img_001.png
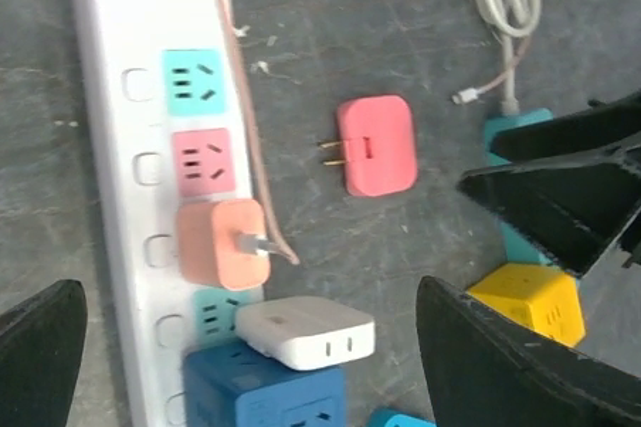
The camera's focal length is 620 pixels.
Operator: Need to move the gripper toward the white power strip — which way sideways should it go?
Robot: Left.
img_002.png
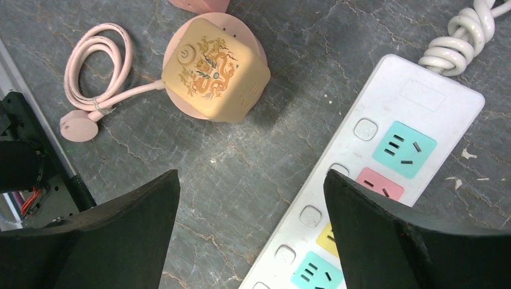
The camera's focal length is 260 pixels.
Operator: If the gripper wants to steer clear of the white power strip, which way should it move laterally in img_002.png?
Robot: Left.
